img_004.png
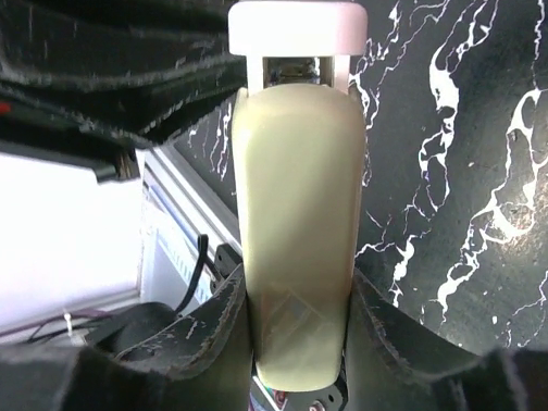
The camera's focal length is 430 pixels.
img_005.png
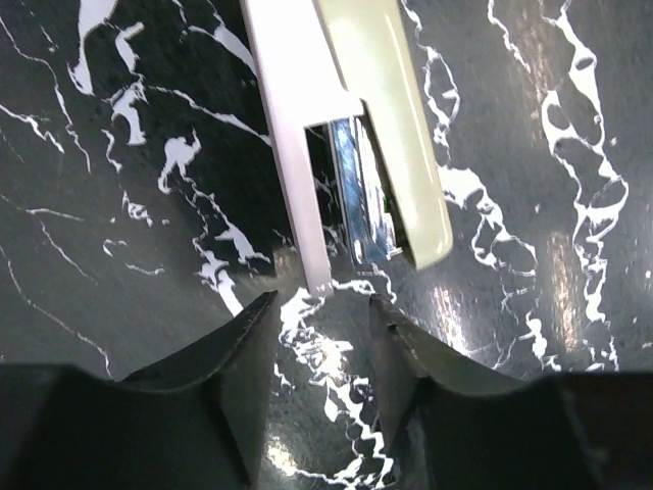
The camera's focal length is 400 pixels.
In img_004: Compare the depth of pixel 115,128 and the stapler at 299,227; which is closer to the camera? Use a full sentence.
Depth-wise, of pixel 115,128 and the stapler at 299,227, the nearer is the stapler at 299,227.

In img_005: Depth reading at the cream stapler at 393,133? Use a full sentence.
In camera coordinates, the cream stapler at 393,133 has a depth of 116 mm.

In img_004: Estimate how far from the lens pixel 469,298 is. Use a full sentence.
The camera sees pixel 469,298 at a depth of 232 mm.

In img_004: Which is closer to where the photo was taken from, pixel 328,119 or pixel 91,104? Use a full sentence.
Comparing how far pixel 328,119 and pixel 91,104 are from the camera, the nearer is pixel 328,119.

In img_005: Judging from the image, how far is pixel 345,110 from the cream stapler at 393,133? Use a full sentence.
The distance from pixel 345,110 to the cream stapler at 393,133 is 16 mm.

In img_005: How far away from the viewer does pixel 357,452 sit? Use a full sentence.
Looking through the camera, pixel 357,452 is about 225 mm away.

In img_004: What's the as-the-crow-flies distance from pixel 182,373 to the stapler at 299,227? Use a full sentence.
The actual distance between pixel 182,373 and the stapler at 299,227 is close to 46 mm.

